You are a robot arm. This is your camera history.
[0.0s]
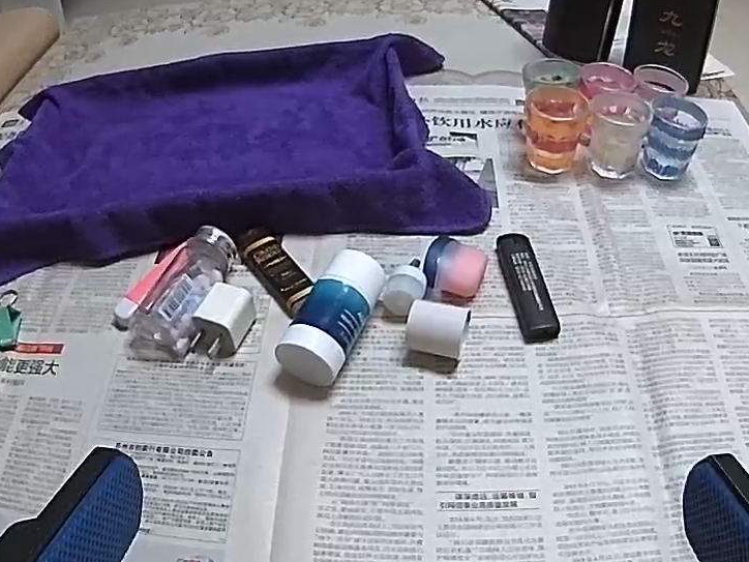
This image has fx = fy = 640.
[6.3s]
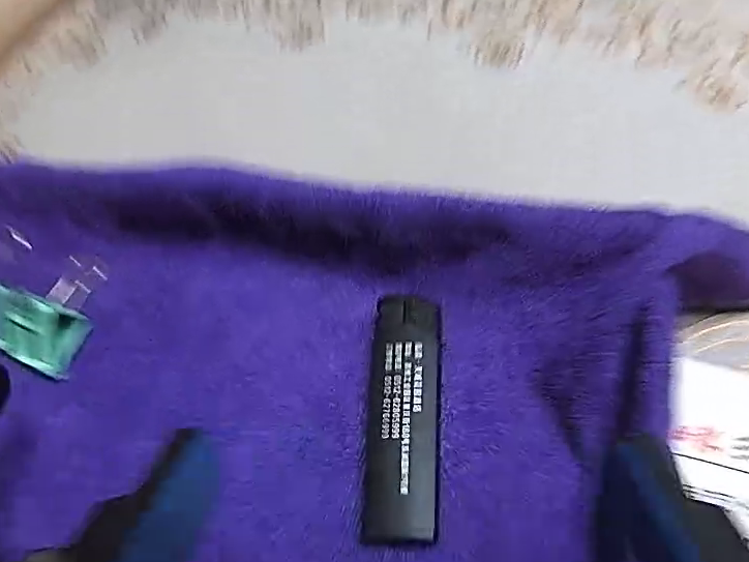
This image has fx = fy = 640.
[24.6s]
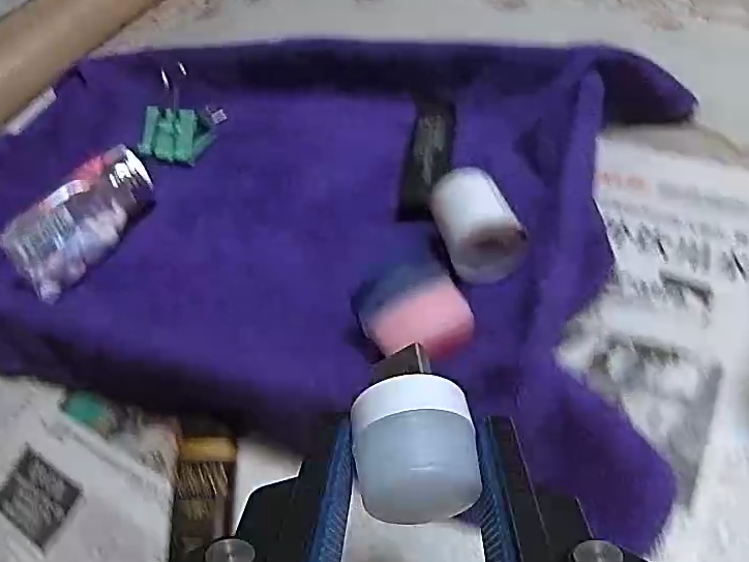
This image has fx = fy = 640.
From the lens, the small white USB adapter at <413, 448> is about 10.7 centimetres away.
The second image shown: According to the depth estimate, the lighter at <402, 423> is 18.0 centimetres from the camera.
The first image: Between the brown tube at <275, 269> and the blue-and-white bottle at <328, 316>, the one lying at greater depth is the brown tube.
